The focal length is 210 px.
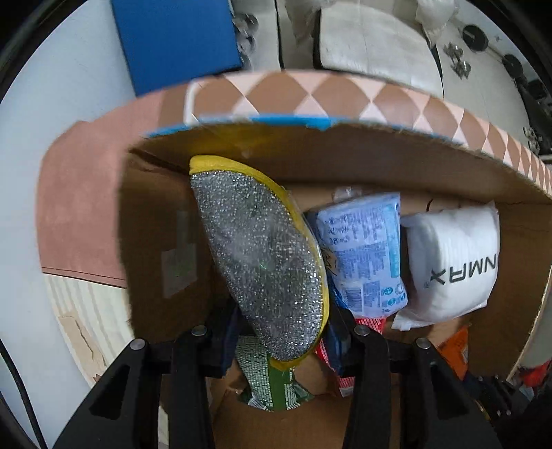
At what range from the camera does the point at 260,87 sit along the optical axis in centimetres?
15.9

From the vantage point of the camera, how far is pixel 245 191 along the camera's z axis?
8.0cm

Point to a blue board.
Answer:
[176,38]

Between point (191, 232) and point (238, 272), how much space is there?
0.231 feet

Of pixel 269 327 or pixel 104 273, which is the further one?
pixel 104 273

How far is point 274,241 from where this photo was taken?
82 millimetres

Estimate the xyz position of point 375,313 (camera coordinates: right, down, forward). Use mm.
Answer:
(76, 62, 145)

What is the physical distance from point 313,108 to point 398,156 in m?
0.108

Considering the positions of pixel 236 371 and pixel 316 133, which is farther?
pixel 236 371

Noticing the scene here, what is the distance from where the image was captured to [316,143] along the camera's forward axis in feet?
0.258

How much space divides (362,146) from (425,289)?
12.5 centimetres

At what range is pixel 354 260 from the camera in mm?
134

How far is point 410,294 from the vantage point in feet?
0.494

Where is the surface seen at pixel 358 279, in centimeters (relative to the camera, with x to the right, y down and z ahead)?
(5.5, 3.1, 13.7)

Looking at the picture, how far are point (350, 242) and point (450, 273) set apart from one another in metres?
0.084

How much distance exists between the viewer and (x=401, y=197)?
0.161 meters

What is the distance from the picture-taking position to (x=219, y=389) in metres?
0.175

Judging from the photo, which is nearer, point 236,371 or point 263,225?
point 263,225
